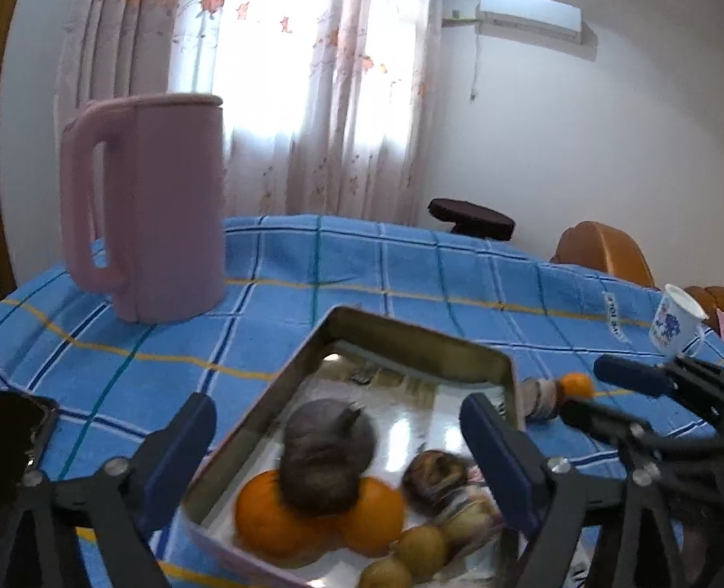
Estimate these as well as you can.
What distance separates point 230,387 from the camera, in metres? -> 0.220 m
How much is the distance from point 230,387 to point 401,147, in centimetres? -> 210.2 cm
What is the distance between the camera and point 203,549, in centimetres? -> 9.9 cm
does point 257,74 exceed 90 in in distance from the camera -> Nope
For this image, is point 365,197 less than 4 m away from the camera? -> Yep
